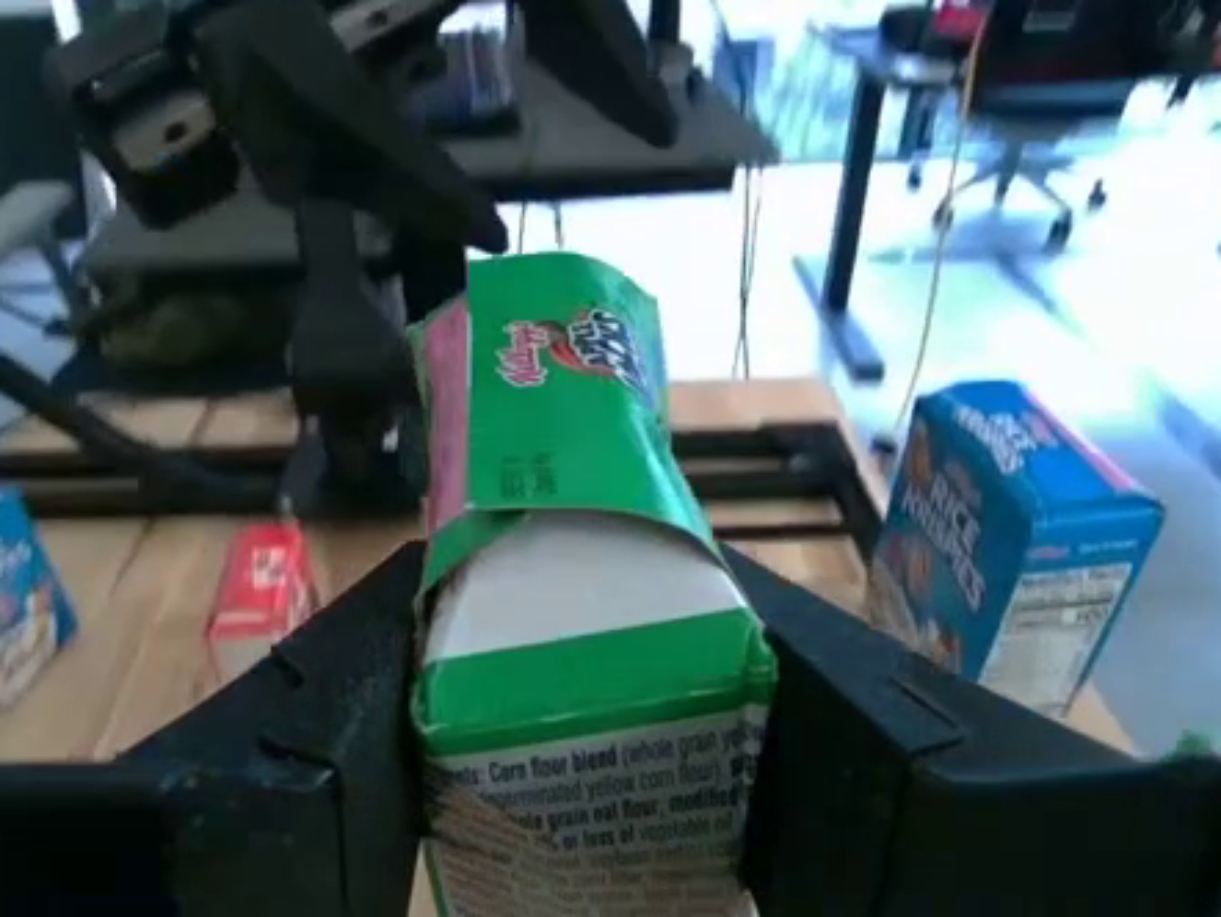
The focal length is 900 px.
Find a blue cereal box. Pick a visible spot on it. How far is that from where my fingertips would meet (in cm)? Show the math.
Where the fingertips would meet: pixel (574, 575), depth ≈ 10.9 cm
Blue cereal box: pixel (1017, 531), depth ≈ 27.1 cm
Ahead = object depth − fingertip depth = 27.1 − 10.9 = 16.2 cm
Right of the fingertips ≈ 15.1 cm
Down from the fingertips ≈ 1.5 cm
Straight-line distance = √(ahead² + right² + down²) = √(16.2² + 15.1² + 1.5²) = 22.2 cm
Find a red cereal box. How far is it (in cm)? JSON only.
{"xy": [263, 603], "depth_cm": 45.3}
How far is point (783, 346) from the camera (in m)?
2.557
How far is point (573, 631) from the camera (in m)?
0.078
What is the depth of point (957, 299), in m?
2.762
